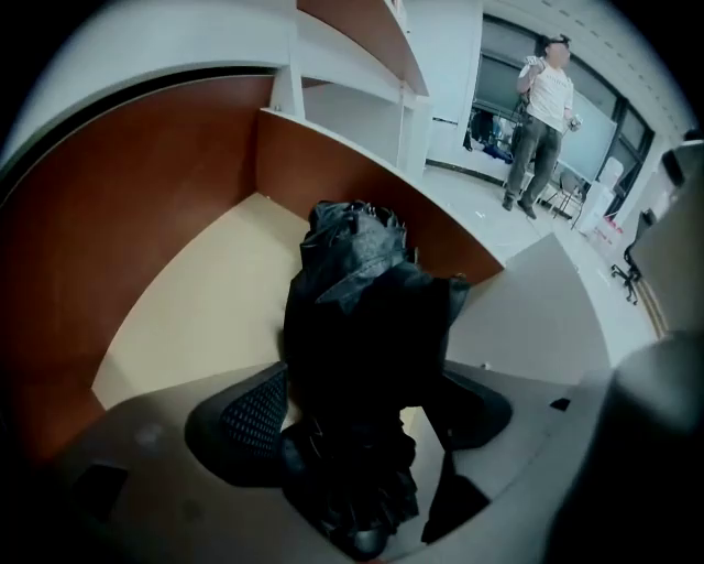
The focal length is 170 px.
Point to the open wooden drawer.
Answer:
[188,299]

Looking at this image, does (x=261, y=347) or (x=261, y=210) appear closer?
(x=261, y=347)

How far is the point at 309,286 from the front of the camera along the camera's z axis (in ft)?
0.33

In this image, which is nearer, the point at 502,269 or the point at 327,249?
the point at 327,249

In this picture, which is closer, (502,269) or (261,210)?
(502,269)

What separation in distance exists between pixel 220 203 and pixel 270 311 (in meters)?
0.12

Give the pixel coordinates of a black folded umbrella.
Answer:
[363, 299]

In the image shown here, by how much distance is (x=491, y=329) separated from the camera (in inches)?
4.34

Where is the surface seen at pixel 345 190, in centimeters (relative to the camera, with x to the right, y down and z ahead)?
(-0.7, -8.2, 13.8)

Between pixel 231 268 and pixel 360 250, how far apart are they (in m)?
0.11

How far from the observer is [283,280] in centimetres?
14.0

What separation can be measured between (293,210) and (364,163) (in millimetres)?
97

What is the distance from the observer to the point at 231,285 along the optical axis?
4.73 inches

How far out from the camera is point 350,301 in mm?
88

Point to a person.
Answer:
(541, 111)

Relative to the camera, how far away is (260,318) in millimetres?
120

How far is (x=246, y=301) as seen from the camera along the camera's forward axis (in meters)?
0.12

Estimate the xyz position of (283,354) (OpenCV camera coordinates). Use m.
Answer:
(-0.058, 0.061, 0.125)

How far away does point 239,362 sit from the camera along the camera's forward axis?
10.7 centimetres

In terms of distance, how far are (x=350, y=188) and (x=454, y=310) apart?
0.13 meters
